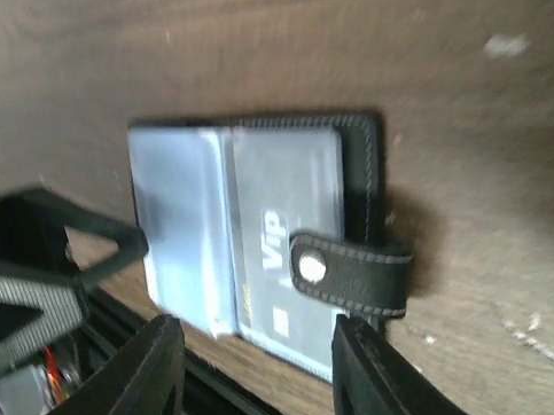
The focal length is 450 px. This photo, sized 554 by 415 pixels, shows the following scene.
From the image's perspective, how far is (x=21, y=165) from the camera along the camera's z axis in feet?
1.324

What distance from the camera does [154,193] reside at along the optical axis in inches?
8.96

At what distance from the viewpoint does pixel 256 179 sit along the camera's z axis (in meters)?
0.178

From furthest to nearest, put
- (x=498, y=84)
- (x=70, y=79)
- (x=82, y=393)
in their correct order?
(x=70, y=79), (x=498, y=84), (x=82, y=393)

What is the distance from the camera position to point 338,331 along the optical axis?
0.093 meters

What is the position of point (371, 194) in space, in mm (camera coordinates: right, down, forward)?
(30, -4, 147)

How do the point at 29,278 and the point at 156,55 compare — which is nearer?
the point at 29,278

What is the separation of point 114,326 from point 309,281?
0.767 ft

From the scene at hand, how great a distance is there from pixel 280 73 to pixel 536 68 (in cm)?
8.6

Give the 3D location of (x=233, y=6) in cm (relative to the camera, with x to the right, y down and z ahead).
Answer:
(-1.8, -8.2, 17.7)

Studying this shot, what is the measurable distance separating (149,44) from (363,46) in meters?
0.127

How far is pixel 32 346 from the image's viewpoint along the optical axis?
0.171 meters

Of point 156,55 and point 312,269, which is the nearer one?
point 312,269

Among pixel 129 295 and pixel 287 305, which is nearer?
pixel 287 305

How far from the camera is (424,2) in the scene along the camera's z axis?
12.6 centimetres

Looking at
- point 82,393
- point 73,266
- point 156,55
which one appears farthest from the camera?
point 73,266

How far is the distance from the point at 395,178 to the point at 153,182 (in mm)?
131

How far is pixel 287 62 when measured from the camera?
16.4 centimetres

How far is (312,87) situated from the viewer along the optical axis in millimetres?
159

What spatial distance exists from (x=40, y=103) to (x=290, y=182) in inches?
10.66

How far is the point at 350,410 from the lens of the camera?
0.286 ft

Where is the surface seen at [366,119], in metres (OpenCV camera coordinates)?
(0.029, -0.028, 0.144)
